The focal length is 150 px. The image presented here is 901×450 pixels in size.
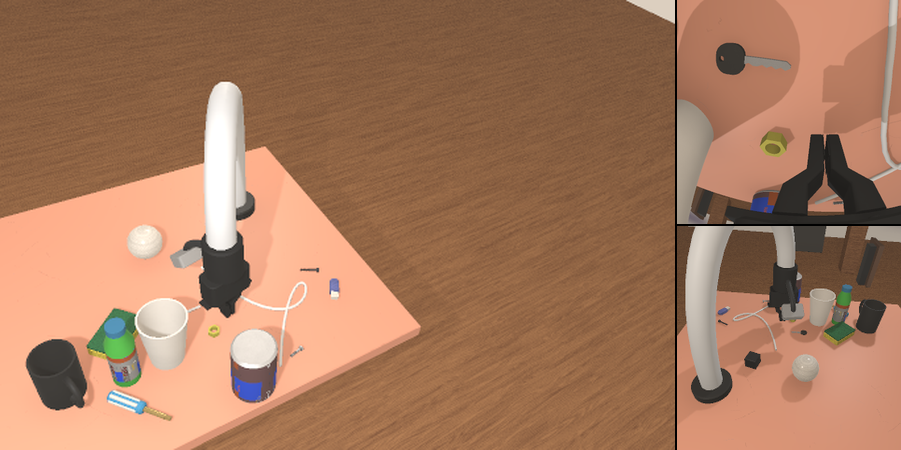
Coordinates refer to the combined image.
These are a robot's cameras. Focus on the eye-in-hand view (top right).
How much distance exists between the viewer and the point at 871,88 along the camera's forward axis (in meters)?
0.10

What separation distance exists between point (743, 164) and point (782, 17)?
5.73 inches

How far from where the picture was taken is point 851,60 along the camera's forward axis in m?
0.09

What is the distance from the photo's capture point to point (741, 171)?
0.17 m

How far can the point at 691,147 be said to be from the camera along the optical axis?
3.81 inches

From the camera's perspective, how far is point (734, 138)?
135mm

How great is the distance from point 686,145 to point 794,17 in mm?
109

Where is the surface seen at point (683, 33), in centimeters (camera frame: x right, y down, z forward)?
(-8.0, -5.6, 8.4)

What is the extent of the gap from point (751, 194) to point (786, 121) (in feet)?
0.51

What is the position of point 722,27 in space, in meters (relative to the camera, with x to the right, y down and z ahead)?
(-0.044, -0.053, 0.082)

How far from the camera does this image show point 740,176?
0.18m

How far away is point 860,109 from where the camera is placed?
105 millimetres

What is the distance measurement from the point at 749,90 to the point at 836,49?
2.52 inches

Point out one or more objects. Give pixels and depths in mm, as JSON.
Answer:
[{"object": "key", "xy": [740, 58], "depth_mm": 90}, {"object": "nut", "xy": [773, 148], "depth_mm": 131}]

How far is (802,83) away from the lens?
0.10 meters
